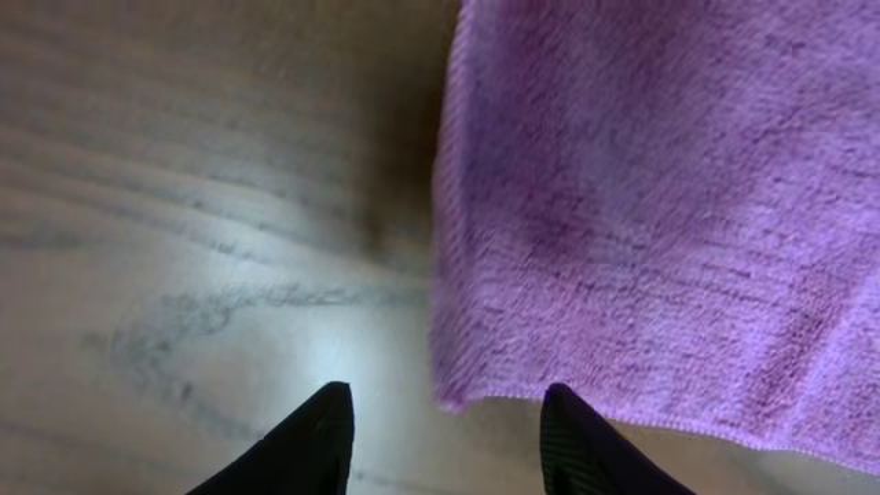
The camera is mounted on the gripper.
Estimate the vertical offset, in the end effector's frame, from the end-effector axis to the cloth seen at [657, 171]. Use cm. Leave out the unit. Positive means up. -> 3.6
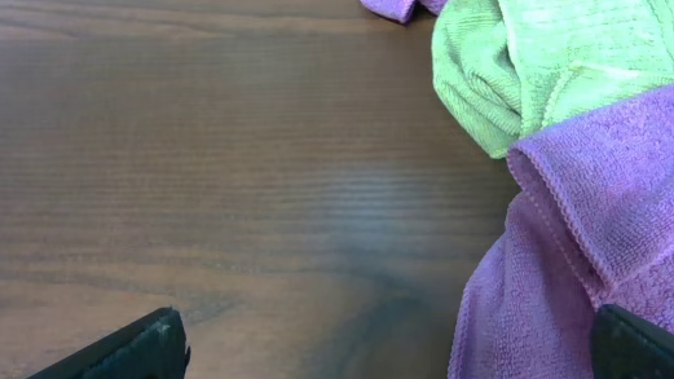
Estimate the vertical offset, in the end effector's frame, from the end-effector axis to the cloth seen at [562, 36]. Use cm. Leave out the unit. Count up as positive. -> 5.2
